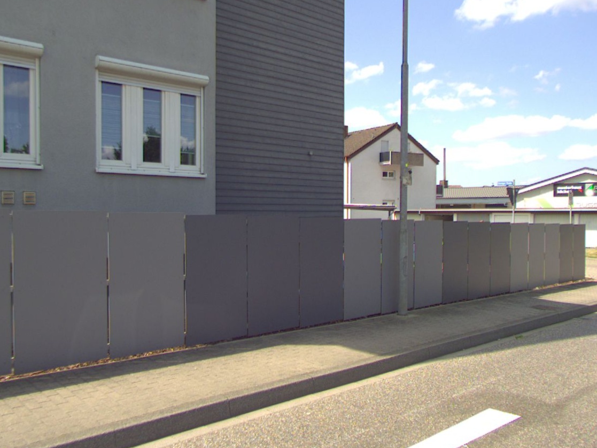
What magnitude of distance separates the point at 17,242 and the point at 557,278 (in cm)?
1227

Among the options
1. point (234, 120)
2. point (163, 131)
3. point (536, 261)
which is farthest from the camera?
point (536, 261)

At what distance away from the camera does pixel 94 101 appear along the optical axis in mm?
6827

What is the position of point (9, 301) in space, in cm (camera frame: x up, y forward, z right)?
(-65, 440, -251)

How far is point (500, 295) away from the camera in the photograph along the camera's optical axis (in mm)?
10750

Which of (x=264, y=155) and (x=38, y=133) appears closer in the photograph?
(x=38, y=133)

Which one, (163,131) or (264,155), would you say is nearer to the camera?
(163,131)

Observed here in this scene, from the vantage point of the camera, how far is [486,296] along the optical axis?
417 inches

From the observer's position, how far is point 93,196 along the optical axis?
683cm

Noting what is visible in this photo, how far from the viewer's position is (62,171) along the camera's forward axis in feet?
21.6

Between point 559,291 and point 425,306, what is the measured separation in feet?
13.9

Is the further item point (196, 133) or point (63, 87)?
point (196, 133)

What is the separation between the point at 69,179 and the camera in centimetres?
662

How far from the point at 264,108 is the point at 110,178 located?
428 centimetres

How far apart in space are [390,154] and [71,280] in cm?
4647

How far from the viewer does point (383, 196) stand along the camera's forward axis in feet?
168

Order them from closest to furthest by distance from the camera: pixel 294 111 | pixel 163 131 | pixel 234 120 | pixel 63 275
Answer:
pixel 63 275 < pixel 163 131 < pixel 234 120 < pixel 294 111

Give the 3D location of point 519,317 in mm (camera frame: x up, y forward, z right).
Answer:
(-1364, 8398, 3314)

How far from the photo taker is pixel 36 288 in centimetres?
456

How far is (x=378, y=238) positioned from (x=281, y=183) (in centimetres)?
320

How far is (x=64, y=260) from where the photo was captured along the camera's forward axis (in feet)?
15.5

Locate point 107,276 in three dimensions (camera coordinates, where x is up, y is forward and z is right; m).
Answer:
(-0.50, 5.05, -1.88)

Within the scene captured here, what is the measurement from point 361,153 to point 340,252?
43.0 meters
